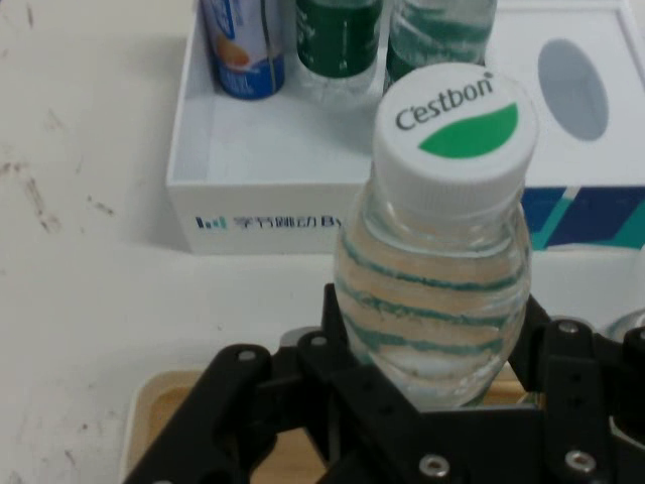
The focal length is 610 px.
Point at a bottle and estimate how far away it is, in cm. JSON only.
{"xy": [430, 30], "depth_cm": 34.6}
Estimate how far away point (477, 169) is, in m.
0.12
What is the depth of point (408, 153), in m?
0.12
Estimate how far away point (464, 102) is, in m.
0.13
